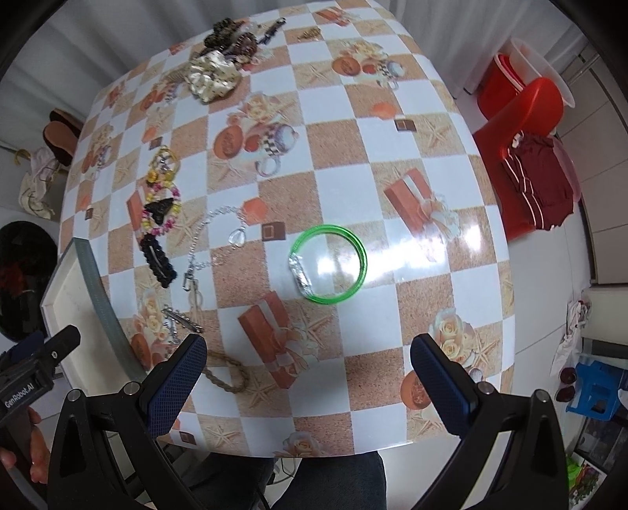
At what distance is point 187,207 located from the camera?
10.39 inches

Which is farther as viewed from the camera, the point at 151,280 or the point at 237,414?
the point at 151,280

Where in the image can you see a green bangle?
(328, 269)

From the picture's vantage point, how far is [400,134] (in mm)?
241

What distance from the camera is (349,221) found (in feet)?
0.80

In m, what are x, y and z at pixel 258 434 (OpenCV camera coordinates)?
(-0.060, 0.201, 0.233)

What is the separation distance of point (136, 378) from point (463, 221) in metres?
0.45

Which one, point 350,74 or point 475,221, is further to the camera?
point 350,74

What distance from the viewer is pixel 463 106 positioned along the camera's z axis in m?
0.77

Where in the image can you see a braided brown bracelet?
(227,374)

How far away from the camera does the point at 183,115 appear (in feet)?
0.91

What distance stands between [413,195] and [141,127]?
0.43 m

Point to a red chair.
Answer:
(526, 117)

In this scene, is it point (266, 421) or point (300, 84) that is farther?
point (300, 84)

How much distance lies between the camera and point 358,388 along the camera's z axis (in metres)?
0.23

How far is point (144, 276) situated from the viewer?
0.26m

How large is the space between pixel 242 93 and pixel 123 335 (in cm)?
38.5

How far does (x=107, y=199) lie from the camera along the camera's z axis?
0.28 metres

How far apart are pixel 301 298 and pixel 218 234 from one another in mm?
118

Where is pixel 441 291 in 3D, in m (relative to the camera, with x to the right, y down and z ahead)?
(0.141, 0.026, 0.225)
